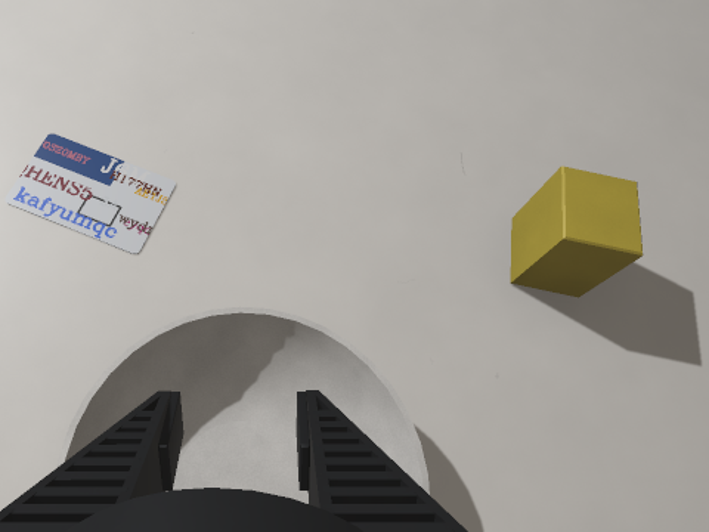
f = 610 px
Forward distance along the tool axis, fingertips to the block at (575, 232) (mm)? ~157 millimeters.
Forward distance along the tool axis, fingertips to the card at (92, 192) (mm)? ~213 millimeters.
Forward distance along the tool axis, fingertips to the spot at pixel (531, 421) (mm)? ~133 millimeters.
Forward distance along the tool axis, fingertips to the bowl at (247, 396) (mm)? ~125 millimeters.
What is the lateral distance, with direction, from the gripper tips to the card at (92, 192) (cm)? 9.8 centimeters left.
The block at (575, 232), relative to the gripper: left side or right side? Right.
